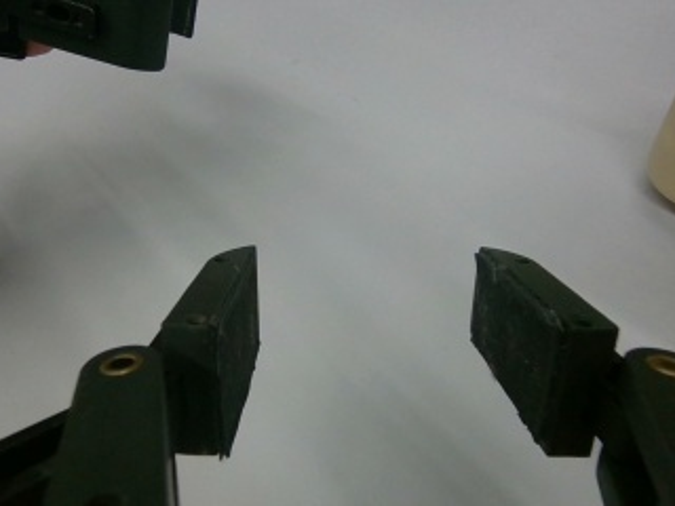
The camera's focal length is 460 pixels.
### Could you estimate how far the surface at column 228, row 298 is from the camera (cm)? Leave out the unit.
7.8

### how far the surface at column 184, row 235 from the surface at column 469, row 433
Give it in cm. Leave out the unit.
15.1

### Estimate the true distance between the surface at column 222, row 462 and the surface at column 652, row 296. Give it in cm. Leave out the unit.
15.9

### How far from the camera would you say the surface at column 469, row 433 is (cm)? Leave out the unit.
14.6

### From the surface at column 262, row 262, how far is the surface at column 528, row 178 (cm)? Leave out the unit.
12.2

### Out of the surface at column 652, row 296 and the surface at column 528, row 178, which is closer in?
surface at column 652, row 296

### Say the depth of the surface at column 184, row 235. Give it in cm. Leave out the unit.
21.9

